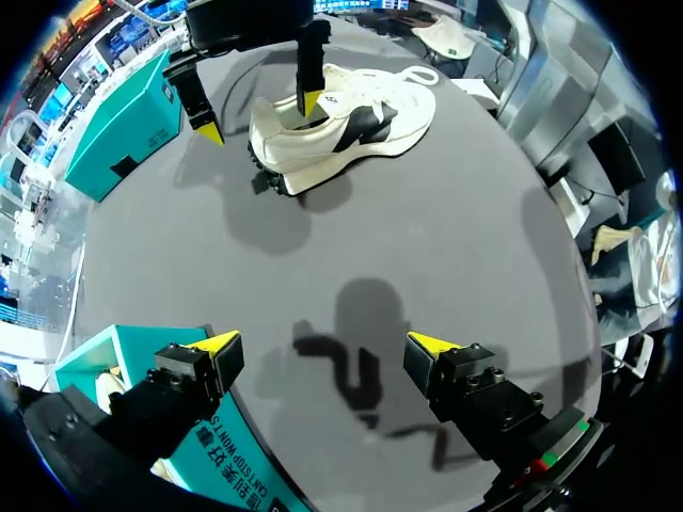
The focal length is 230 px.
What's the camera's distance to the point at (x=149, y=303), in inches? 9.8 inches, roughly.
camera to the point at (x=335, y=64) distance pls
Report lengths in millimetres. I'd say 376 millimetres.
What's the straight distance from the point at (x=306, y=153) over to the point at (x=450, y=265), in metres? Roughly 0.213 metres.
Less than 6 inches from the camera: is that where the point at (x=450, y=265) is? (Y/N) N.
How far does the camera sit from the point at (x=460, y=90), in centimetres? About 34.3 centimetres.
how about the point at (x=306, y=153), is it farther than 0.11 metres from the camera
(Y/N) Y.
